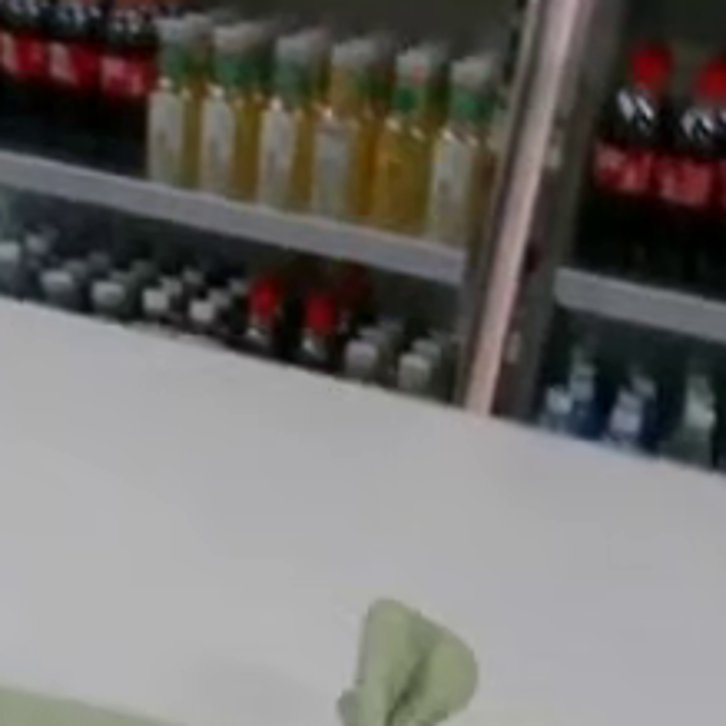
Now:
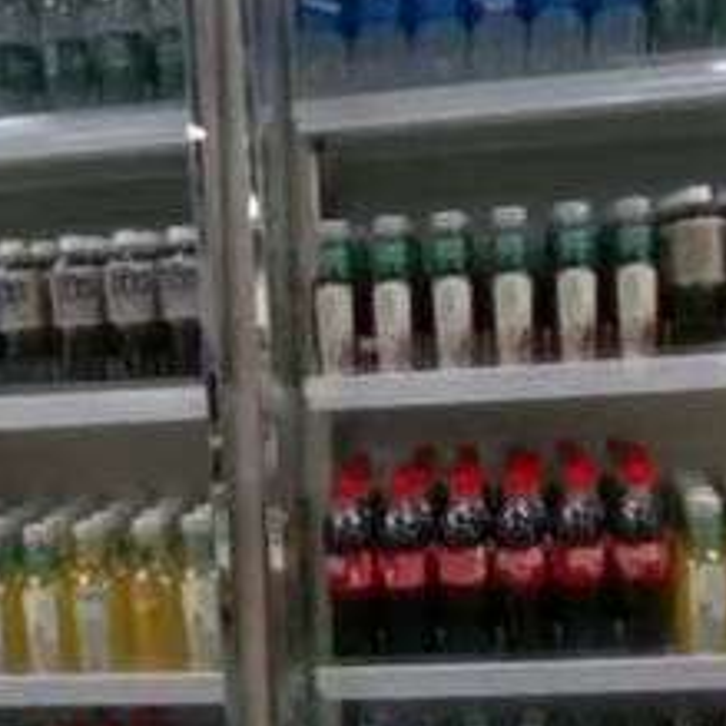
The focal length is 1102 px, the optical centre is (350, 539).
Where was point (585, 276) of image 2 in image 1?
out of view
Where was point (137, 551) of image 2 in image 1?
[396, 95]
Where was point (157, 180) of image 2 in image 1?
out of view
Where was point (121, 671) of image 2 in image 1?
[348, 222]
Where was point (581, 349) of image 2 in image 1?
out of view
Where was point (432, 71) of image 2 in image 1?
out of view
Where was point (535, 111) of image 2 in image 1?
out of view
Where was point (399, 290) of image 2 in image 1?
out of view
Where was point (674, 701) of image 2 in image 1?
out of view
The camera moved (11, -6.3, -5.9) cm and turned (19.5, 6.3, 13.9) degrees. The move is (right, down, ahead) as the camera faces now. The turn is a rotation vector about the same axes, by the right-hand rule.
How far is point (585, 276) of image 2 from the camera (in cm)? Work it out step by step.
Same point in image 1: out of view, so can't triangulate
Estimated depth: about 130.0 cm
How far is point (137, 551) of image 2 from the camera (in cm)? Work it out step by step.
Same point in image 1: (396, 95)
Lens distortion: small
Without the rotation = (396, 95) rotated by (-19.5, -6.3, -13.9) degrees = (218, 504)
Parallax in x = 218 - 137 = 81 px
Pixels from centre = 218 - 350 = -132 px
Depth = (focal length * move right - pixels from centre * move ahead) / parallax = (1102 * 11 - (-132) * (-5.9)) / 81 = (12122 - 778.8) / 81 = 11343.2 / 81 = 140.0 cm
